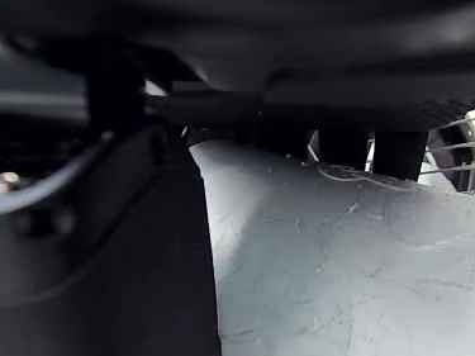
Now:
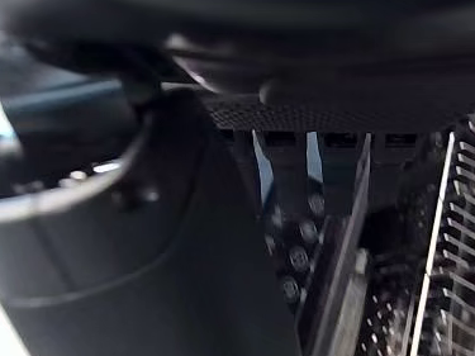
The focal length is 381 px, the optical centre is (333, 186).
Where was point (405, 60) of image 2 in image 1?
on the gripper
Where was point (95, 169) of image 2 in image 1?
moved
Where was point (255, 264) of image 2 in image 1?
on the gripper
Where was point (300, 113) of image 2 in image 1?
on the gripper
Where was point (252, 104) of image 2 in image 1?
on the gripper
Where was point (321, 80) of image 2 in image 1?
on the gripper
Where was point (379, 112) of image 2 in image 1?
on the gripper
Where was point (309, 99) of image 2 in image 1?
on the gripper
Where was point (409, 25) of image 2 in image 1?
on the gripper
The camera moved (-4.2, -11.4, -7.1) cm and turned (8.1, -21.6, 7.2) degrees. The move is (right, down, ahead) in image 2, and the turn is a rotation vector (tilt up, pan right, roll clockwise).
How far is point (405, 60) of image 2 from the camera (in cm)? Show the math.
Same point in image 1: it moves with the camera, so can't triangulate
Estimated depth ≈ 5.7 cm
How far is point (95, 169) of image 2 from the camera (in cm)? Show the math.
Same point in image 1: it moved, so can't triangulate
Estimated depth ≈ 5.3 cm
